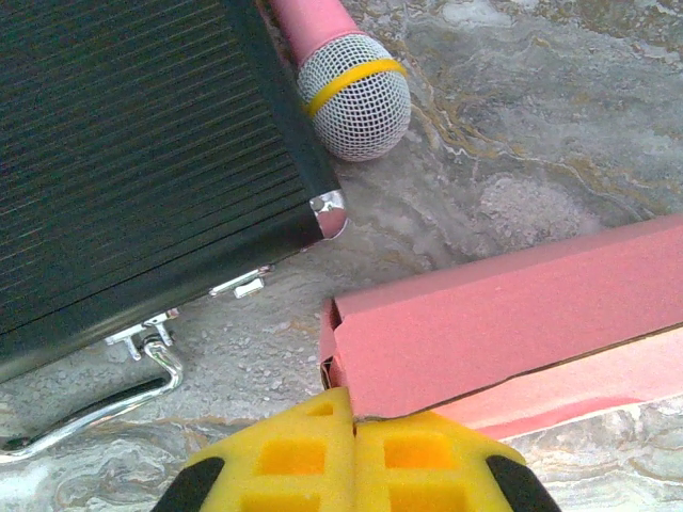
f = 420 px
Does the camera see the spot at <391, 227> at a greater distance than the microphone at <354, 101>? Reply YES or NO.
YES
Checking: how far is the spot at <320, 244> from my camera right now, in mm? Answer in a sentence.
From where the picture was taken, the spot at <320, 244> is about 223 mm away.
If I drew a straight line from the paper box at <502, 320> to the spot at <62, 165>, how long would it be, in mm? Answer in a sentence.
The paper box at <502, 320> and the spot at <62, 165> sit about 157 mm from each other.
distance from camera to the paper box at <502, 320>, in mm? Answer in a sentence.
The distance between the lens and the paper box at <502, 320> is 81 mm.
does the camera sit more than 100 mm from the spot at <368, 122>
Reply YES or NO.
YES
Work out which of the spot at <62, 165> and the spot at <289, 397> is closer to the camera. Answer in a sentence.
Measured from the camera, the closer of the spot at <62, 165> and the spot at <289, 397> is the spot at <62, 165>.
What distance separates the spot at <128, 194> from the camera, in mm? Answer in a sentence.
In this image, the depth of the spot at <128, 194> is roughly 152 mm.
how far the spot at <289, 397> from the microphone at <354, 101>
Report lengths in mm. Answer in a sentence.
Going straight from the spot at <289, 397> to the microphone at <354, 101> covers 150 mm.
